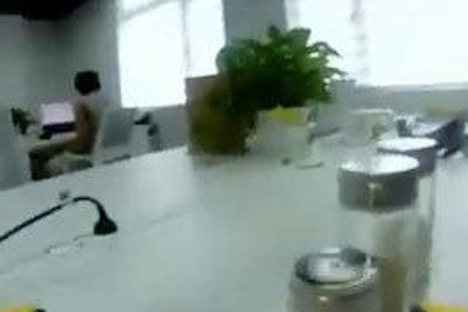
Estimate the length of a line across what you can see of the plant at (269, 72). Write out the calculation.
True size ≈ 37.0 cm
Edge pixels: (217, 90), (337, 51)
Size in pixels = √((337 - 217)² + (90 - 51)²) = 126 px
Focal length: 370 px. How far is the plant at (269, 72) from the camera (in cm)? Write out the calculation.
Depth = focal length × true size / size in pixels = 370 × 37.0 / 126 = 108.7 cm
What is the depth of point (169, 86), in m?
3.93
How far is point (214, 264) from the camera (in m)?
0.39
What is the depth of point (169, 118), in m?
3.98
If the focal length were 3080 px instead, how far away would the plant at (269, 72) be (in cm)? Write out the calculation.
Depth = focal length × true size / size in pixels = 3080 × 37.0 / 126 = 904.4 cm
